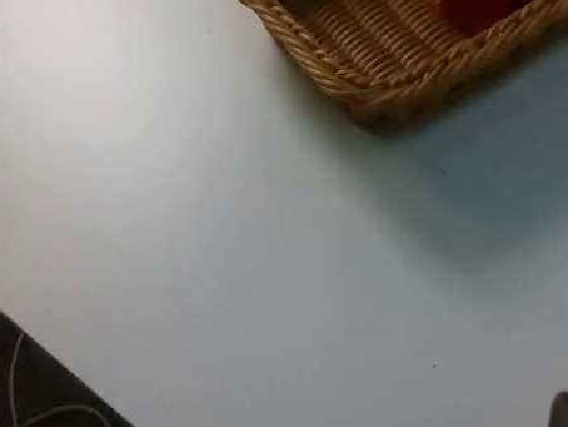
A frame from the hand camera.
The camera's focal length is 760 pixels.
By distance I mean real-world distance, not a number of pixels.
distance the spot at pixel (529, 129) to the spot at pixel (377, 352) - 0.170m
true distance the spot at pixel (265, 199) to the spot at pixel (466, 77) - 0.136m
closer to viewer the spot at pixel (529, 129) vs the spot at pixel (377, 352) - the spot at pixel (377, 352)
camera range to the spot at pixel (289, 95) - 0.499m
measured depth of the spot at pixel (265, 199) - 0.457m
